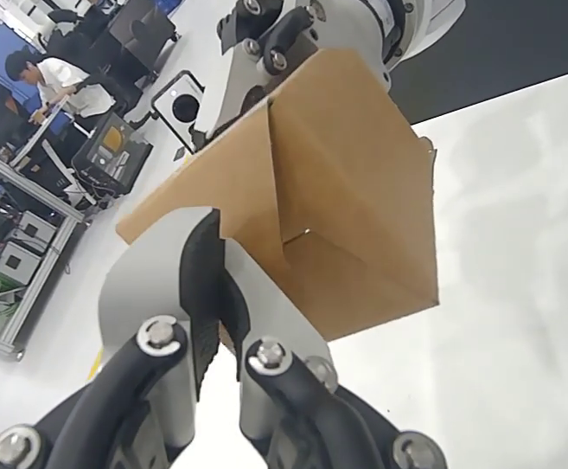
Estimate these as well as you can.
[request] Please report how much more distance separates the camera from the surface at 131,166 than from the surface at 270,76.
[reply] 281.0 centimetres
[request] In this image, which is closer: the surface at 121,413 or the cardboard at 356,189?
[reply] the surface at 121,413
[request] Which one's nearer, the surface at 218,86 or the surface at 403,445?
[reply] the surface at 403,445
